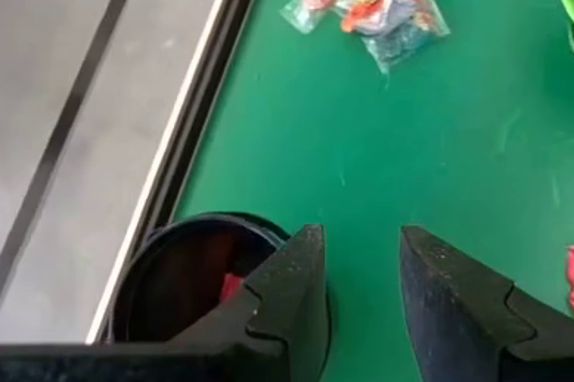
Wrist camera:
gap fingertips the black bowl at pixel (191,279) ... 31.3 cm
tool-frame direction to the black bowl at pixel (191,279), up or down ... down
